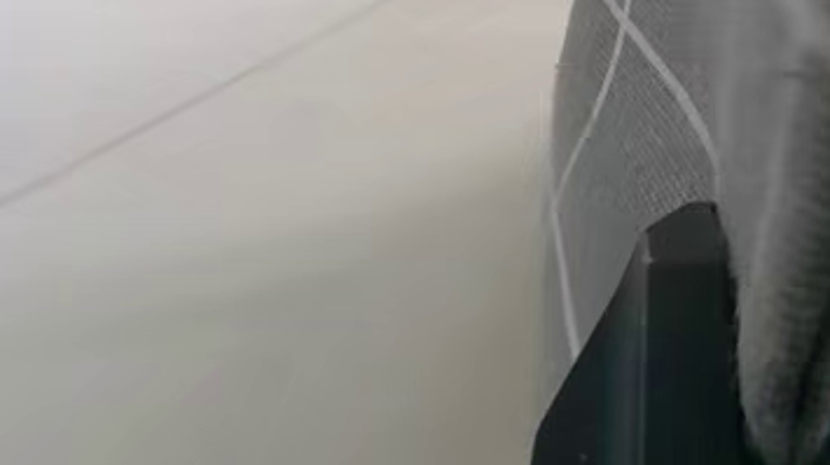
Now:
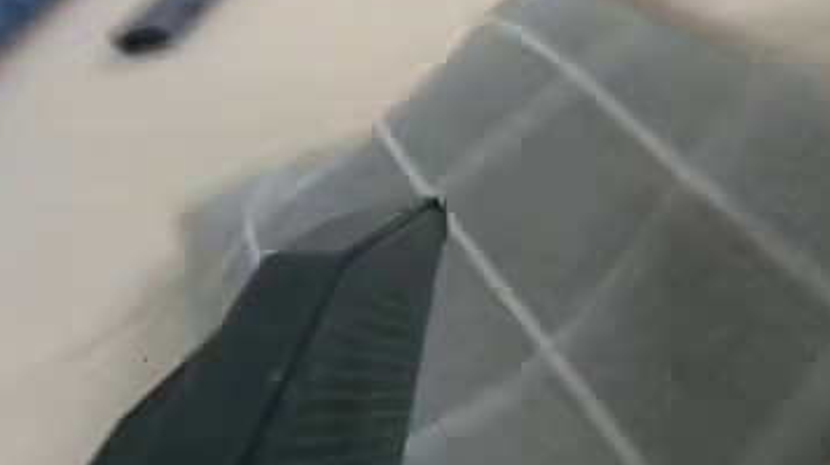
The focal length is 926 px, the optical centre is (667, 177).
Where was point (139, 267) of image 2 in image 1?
out of view
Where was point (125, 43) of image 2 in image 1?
out of view
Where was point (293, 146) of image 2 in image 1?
out of view
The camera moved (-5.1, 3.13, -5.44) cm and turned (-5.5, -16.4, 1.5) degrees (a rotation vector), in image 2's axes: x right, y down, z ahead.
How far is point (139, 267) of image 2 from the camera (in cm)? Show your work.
In image 1: out of view, so can't triangulate
Depth by eye ≈ 27.7 cm
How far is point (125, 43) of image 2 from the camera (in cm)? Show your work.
In image 1: out of view, so can't triangulate
Depth by eye ≈ 42.1 cm
